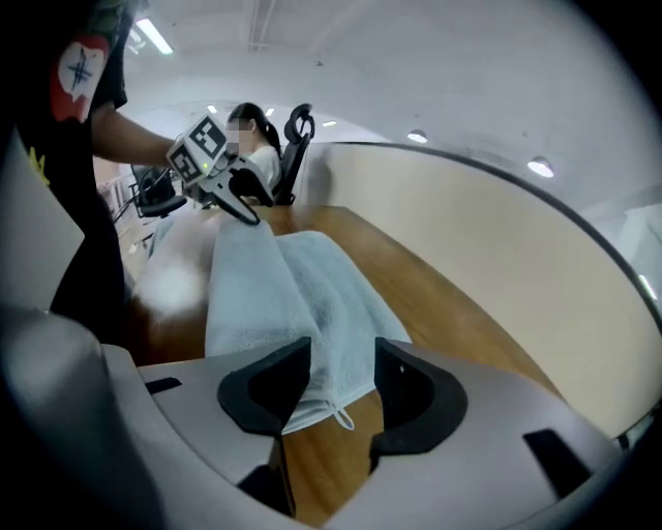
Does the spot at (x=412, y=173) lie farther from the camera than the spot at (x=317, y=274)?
Yep
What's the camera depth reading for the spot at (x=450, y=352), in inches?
6.8 in
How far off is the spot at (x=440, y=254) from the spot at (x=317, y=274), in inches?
11.8 in
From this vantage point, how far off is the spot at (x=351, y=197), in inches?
23.4 in
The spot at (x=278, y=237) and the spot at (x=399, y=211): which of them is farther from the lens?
The spot at (x=399, y=211)
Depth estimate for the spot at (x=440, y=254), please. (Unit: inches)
13.4 in
